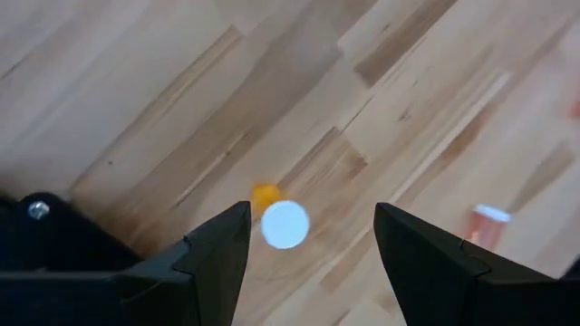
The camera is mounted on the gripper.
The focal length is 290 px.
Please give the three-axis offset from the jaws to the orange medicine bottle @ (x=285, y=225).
In the end effector's own frame, reaching the orange medicine bottle @ (x=285, y=225) takes a move of 1.5 centimetres left, 4.0 centimetres down and 6.0 centimetres forward.
